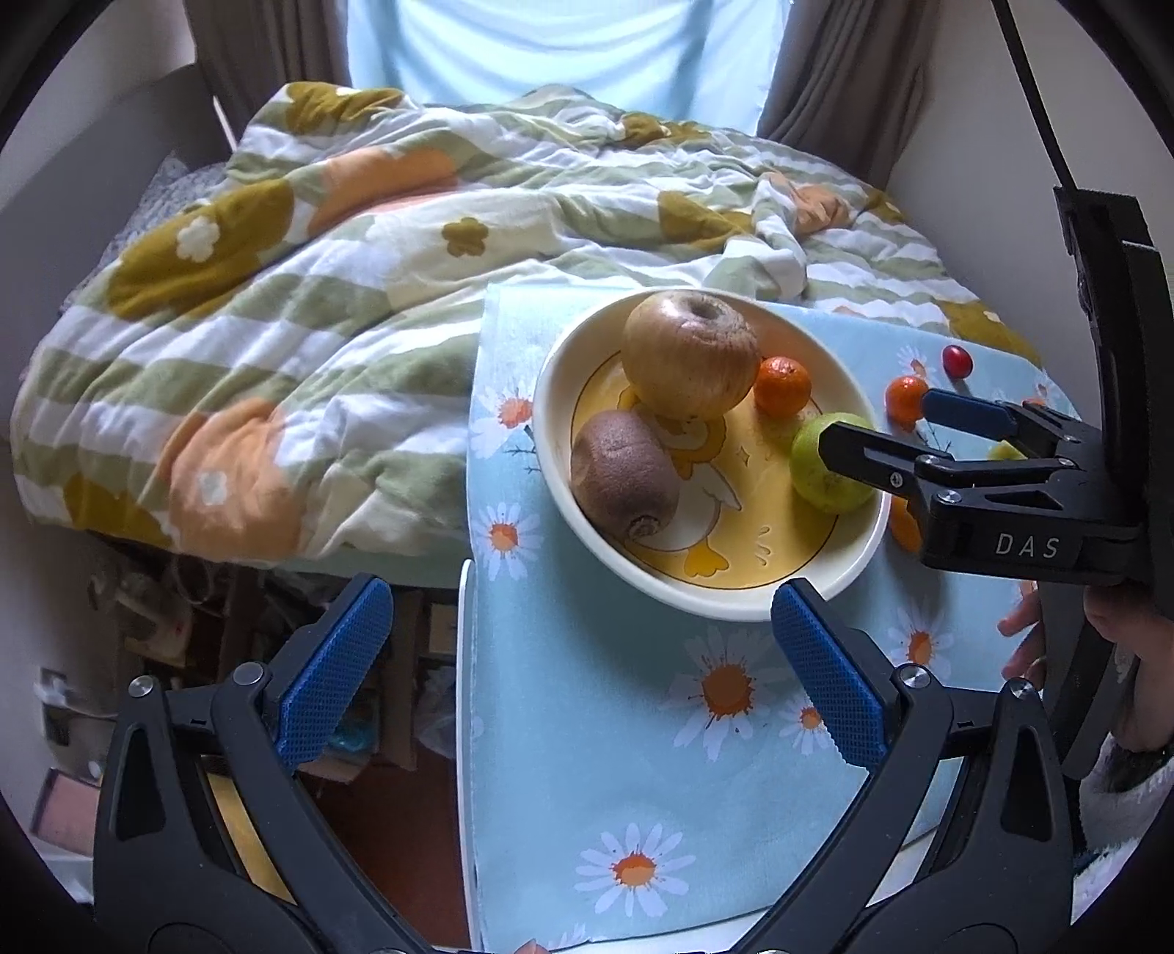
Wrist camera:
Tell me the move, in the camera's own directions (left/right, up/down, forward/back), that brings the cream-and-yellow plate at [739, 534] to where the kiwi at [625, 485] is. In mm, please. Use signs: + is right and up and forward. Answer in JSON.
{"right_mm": -63, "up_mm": 29, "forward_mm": -34}

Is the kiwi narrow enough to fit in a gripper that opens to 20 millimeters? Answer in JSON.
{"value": false}

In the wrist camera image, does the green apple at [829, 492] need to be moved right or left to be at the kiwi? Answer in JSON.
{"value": "left"}

